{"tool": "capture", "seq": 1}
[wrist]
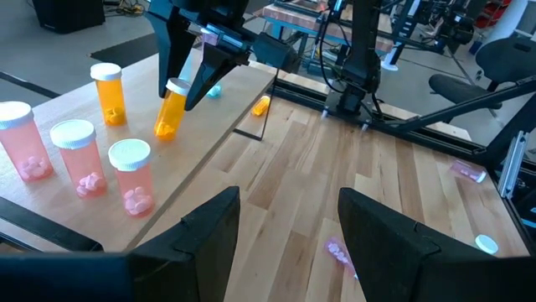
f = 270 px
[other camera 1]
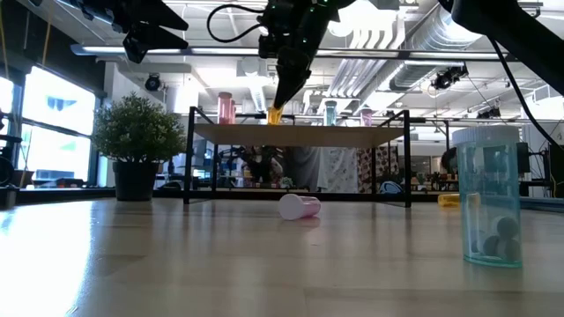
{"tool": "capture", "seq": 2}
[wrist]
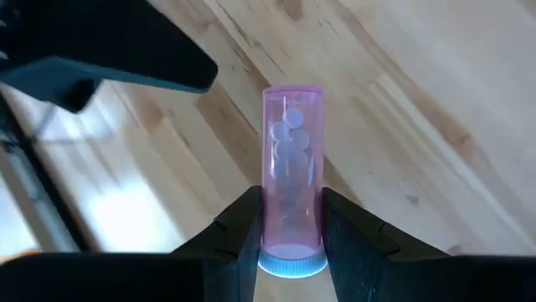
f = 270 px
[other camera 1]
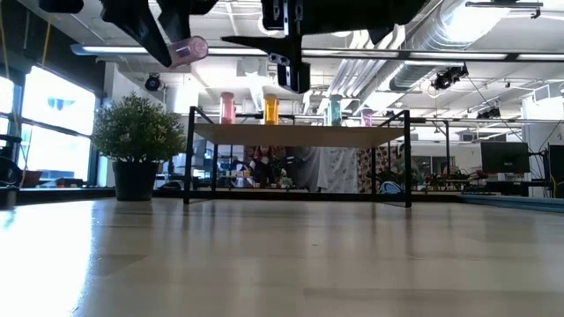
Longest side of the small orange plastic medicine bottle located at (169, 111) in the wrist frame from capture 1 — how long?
6.9 cm, roughly.
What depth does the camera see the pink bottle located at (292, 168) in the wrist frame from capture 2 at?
Around 9.6 cm.
